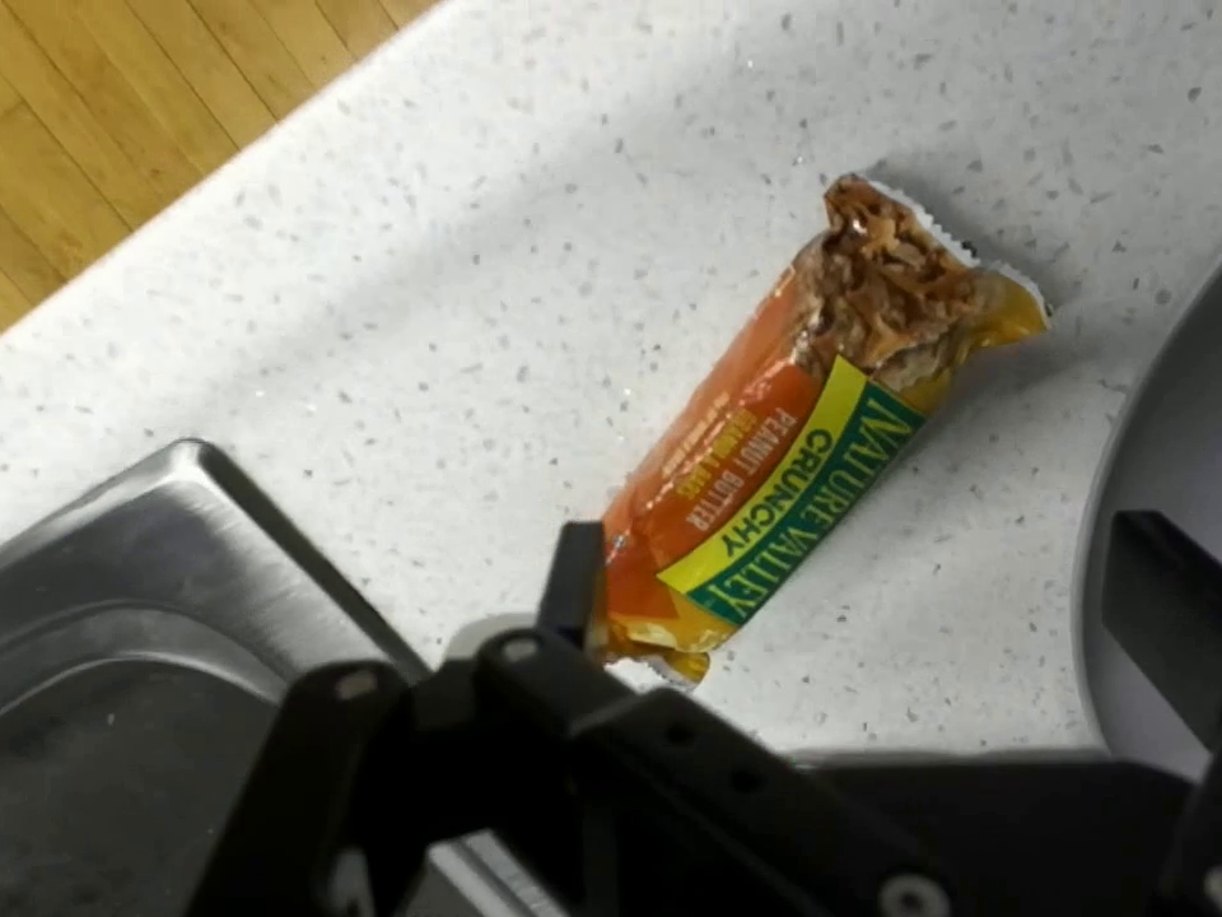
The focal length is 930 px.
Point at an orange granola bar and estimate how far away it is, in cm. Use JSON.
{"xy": [775, 446], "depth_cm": 19.6}
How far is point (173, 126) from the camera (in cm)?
104.2
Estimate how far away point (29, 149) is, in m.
1.06
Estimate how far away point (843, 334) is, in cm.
18.5
